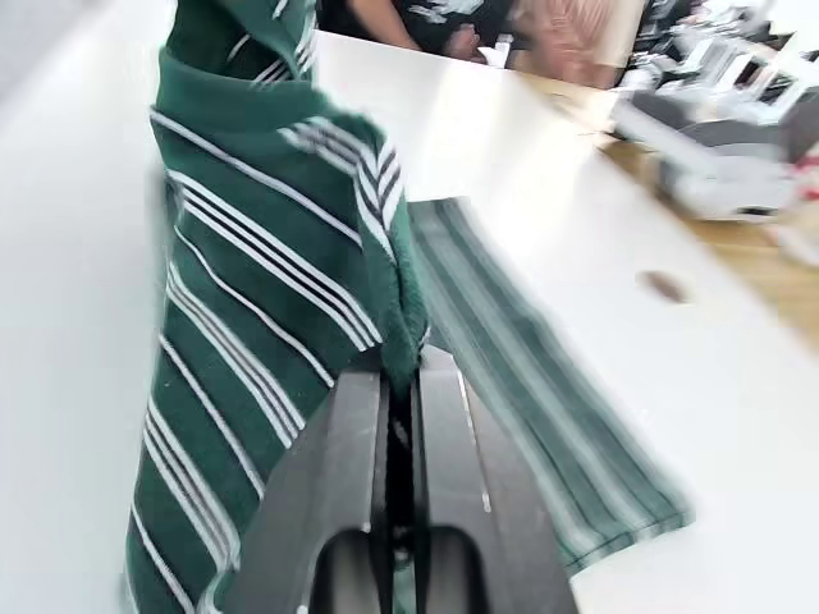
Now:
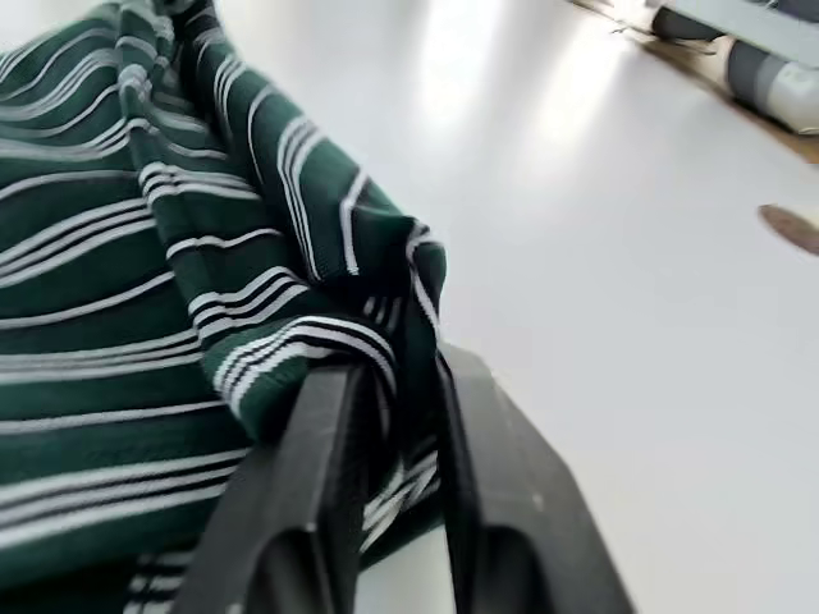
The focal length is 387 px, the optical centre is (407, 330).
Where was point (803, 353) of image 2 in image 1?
[642, 353]
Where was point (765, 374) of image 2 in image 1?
[615, 360]
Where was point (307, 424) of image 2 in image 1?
on the gripper
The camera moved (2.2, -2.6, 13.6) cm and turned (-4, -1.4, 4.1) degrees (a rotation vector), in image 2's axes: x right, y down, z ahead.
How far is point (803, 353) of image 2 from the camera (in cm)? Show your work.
In image 1: (642, 353)
Lens distortion: small
Corrected for the turn = (642, 353) rotated by (4, 1.4, -4.1) degrees = (655, 309)
Disparity in x = 655 - 803 = -148 px
Pixels from centre = 655 - 407 = 248 px
Depth = (focal length * move right - pixels from centre * move ahead) / disparity = (387 * 2.2 - 248 * 13.6) / (-148) = (851.4 - 3372.8) / (-148) = -2521.4 / (-148) = 17.0 cm
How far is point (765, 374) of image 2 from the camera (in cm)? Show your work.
In image 1: (615, 360)
Lens distortion: small
Corrected for the turn = (615, 360) rotated by (4, 1.4, -4.1) degrees = (628, 318)
Disparity in x = 628 - 765 = -137 px
Pixels from centre = 628 - 407 = 221 px
Depth = (focal length * move right - pixels from centre * move ahead) / disparity = (387 * 2.2 - 221 * 13.6) / (-137) = (851.4 - 3005.6) / (-137) = -2154.2 / (-137) = 15.7 cm
